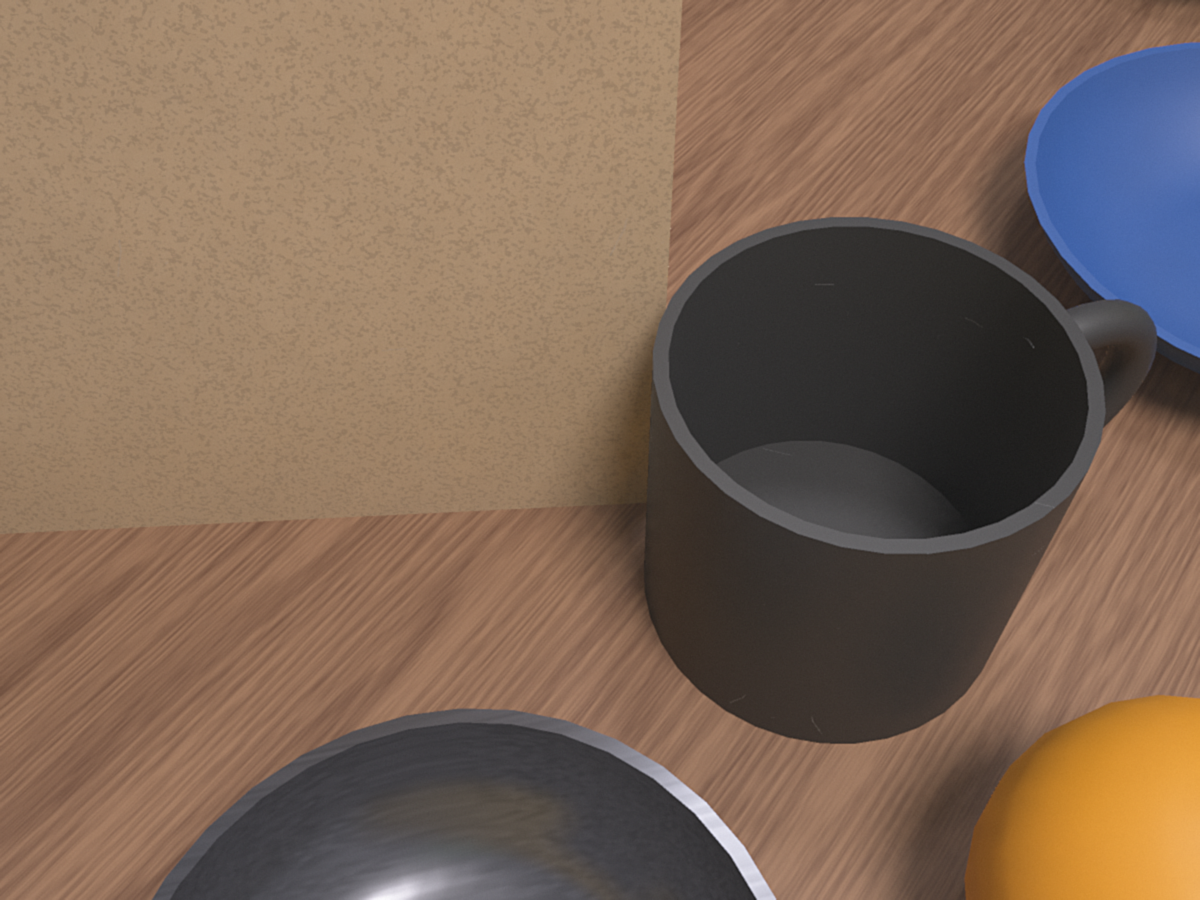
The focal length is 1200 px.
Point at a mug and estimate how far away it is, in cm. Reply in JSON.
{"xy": [870, 440], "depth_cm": 30.8}
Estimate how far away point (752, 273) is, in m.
0.258
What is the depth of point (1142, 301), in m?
0.343
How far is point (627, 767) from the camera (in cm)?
23.0
